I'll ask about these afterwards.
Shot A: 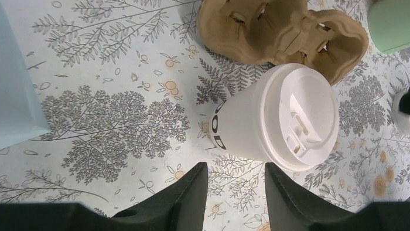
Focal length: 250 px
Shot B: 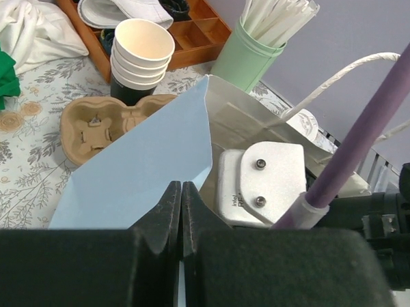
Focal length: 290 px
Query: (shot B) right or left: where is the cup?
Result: left
